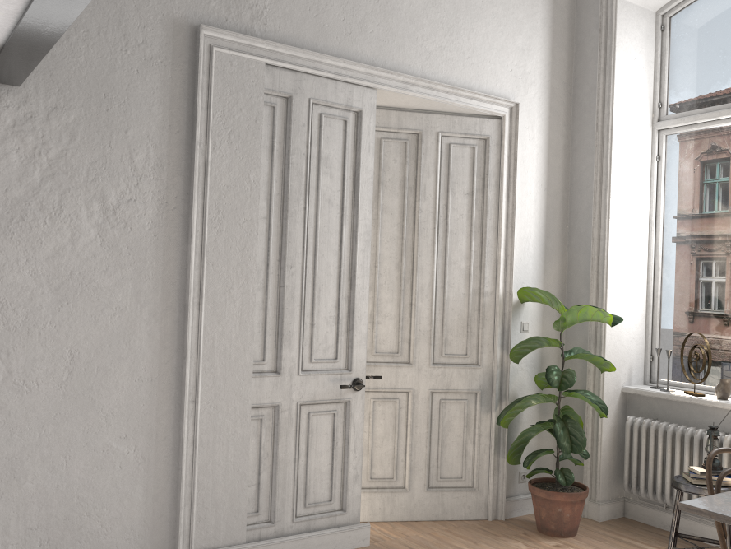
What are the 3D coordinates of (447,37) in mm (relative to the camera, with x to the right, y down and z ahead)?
(543, -1565, 4846)

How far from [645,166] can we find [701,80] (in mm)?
696

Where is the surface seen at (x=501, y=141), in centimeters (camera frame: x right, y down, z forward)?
(95, -93, 514)

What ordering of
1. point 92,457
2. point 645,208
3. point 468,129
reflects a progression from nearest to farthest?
point 92,457, point 468,129, point 645,208

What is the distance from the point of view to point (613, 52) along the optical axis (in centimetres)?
527

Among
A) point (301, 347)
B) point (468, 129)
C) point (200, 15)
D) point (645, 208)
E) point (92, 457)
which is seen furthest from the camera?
point (645, 208)

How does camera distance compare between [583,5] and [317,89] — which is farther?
[583,5]

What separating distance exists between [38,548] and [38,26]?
2370mm

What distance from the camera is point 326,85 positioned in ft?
14.2

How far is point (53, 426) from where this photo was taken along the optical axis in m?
3.44

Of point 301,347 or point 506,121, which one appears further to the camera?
point 506,121

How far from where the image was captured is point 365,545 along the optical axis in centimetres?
446

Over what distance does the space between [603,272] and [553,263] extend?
0.37 meters

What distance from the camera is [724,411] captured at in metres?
4.78

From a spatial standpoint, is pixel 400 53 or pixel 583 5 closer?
pixel 400 53

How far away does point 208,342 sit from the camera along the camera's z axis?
12.8ft

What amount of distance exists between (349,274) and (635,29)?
2890mm

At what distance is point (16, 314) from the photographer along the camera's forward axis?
11.0 feet

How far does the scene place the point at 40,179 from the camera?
341 centimetres

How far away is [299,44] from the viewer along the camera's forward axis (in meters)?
4.21

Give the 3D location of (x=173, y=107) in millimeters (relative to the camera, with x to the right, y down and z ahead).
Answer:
(-998, -870, 3779)

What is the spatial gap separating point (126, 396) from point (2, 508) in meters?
0.74

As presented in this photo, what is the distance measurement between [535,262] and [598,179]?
74 cm
